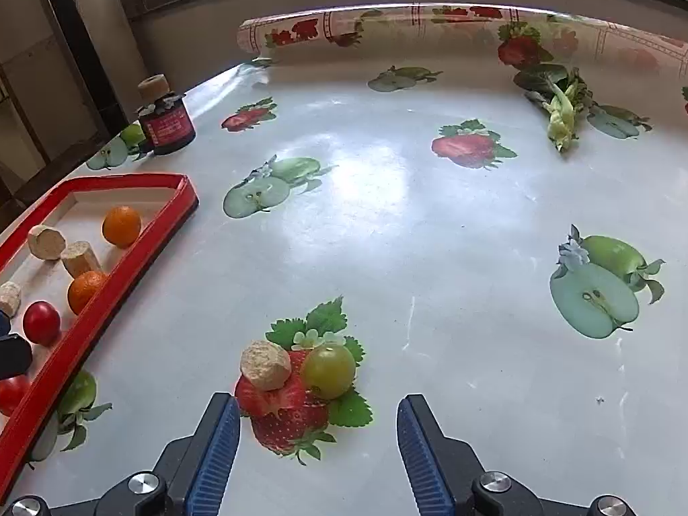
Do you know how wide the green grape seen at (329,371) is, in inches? Around 1.1 inches, I'd say.
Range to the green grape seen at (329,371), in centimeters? Roughly 19.1 centimeters.
